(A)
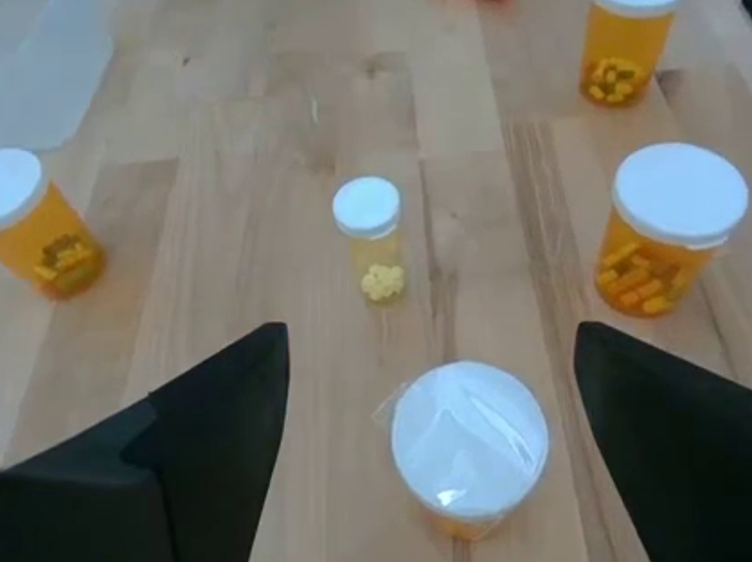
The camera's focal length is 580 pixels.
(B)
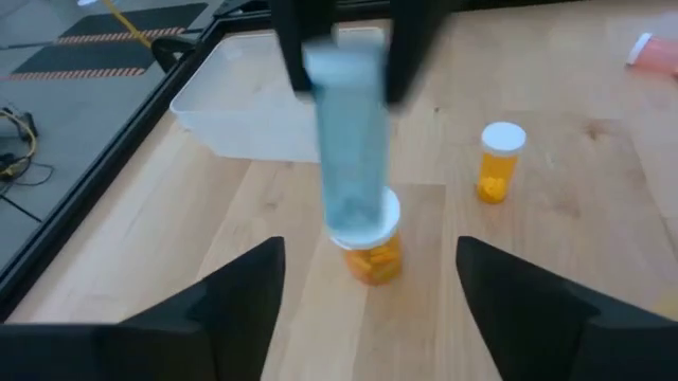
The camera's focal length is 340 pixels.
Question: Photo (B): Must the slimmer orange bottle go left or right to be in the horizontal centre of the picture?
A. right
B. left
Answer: B

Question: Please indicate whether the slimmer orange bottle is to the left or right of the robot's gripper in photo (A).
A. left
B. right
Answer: A

